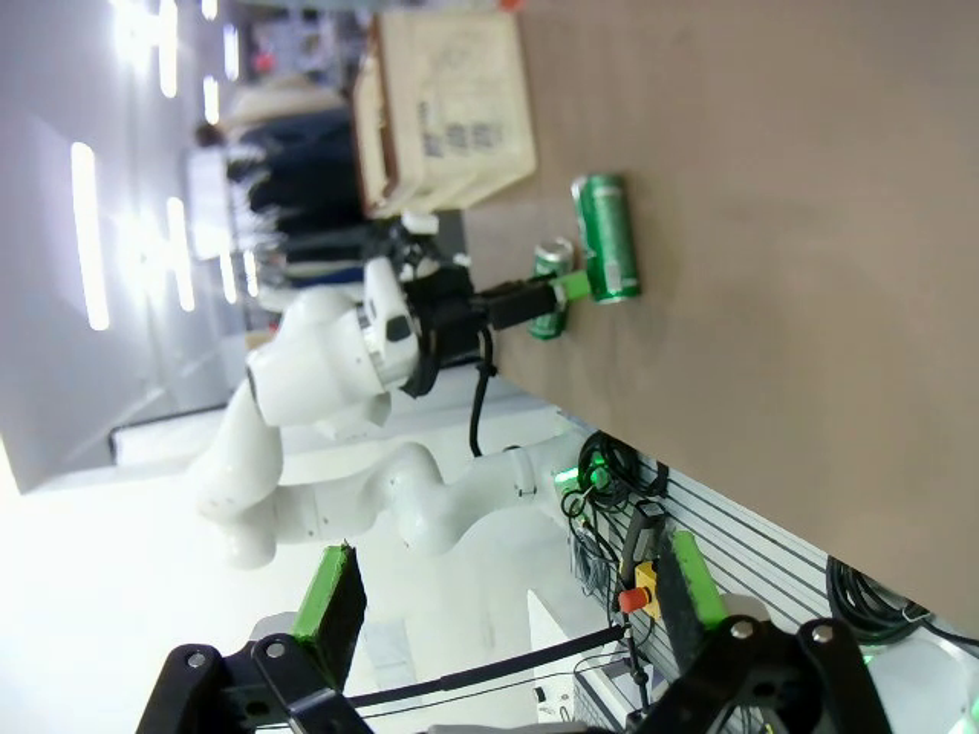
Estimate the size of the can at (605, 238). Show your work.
Physical size ≈ 12.9 cm
Opposite edges: (596, 175), (615, 302)
Size in the image = √((615 - 596)² + (302 - 175)²) = 128 px
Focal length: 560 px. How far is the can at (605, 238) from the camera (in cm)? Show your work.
Depth = focal length · physical size / size in the image = 560 · 12.9 / 128 = 56.4 cm
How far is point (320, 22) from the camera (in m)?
2.567
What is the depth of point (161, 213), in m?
2.483
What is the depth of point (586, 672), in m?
0.927
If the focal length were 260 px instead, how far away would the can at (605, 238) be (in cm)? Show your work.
Depth = focal length · physical size / size in the image = 260 · 12.9 / 128 = 26.2 cm
